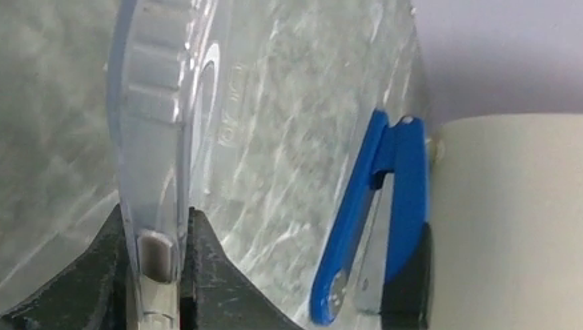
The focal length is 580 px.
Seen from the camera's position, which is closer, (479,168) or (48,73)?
(48,73)

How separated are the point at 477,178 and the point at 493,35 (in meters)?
0.125

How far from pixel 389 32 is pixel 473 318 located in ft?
0.680

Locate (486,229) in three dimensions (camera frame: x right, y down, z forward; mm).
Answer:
(133, 45, 430)

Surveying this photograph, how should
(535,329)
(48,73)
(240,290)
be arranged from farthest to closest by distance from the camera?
(535,329), (48,73), (240,290)

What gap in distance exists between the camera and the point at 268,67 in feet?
0.840

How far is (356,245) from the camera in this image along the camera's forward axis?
36.7 centimetres

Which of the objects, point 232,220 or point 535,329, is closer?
point 232,220

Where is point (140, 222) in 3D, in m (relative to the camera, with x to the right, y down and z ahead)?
(-0.027, 0.010, 0.101)

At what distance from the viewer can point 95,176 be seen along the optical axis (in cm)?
16.0

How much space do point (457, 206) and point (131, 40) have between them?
391mm

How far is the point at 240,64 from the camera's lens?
0.759ft

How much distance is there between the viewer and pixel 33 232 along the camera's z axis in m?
0.141

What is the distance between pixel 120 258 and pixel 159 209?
0.039ft

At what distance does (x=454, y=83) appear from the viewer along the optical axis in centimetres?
54.9

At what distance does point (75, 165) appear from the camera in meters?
0.152

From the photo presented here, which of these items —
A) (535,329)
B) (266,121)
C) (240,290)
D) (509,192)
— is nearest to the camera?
(240,290)

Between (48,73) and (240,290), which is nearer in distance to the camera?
(240,290)

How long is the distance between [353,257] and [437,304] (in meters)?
0.114

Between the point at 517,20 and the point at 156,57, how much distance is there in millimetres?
433

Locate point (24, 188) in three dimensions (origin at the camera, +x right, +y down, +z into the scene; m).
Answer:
(-0.067, 0.006, 0.137)

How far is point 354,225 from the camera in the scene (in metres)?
0.367

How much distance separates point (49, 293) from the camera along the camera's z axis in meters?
0.084
